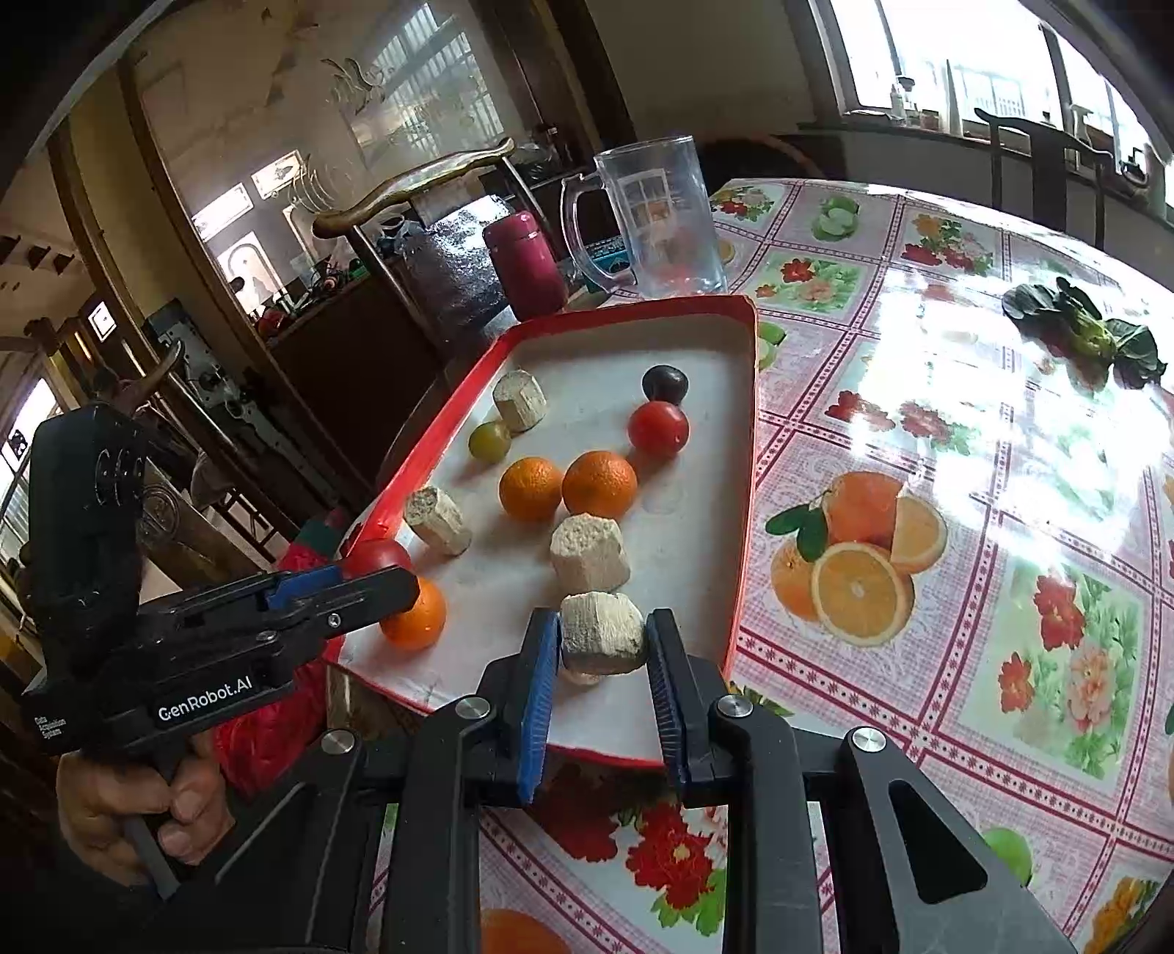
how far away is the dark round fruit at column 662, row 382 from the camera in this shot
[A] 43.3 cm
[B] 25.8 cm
B
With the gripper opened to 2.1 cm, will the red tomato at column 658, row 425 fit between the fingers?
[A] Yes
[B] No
B
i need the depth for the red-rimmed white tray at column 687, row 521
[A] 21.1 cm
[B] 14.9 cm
A
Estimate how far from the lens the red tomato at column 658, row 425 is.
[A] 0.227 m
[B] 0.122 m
A
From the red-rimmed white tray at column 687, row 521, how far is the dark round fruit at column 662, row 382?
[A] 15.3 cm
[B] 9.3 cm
B
